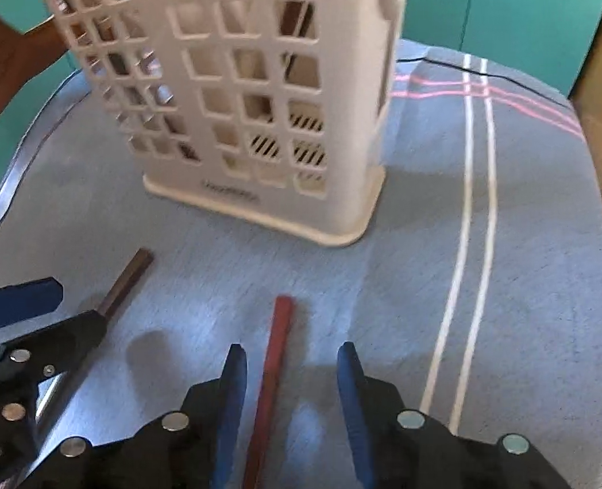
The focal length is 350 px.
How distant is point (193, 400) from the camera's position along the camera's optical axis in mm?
83

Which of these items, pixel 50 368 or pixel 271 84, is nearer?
pixel 50 368

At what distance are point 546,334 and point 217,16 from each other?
0.596 ft

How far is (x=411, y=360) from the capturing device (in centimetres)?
12.7

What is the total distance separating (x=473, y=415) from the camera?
11.6 cm

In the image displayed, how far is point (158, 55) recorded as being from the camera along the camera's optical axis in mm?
110

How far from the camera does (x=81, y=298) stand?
14.4 cm

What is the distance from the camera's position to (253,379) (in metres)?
0.12

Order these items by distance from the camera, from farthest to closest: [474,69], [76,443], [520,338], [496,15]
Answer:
1. [496,15]
2. [474,69]
3. [520,338]
4. [76,443]

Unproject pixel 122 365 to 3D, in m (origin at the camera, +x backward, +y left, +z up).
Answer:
(-0.127, 0.074, -0.049)

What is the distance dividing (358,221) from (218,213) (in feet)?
0.21

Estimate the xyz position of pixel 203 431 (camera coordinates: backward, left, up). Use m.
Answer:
(-0.072, 0.023, -0.043)

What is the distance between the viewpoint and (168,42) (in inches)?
4.09

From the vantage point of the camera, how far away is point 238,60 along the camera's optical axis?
0.11m

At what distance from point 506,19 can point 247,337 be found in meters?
1.16

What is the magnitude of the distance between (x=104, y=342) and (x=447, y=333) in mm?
146

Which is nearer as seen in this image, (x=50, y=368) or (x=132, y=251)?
(x=50, y=368)

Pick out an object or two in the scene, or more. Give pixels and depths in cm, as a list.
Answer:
- red-brown chopstick [263, 427]: 11.6 cm
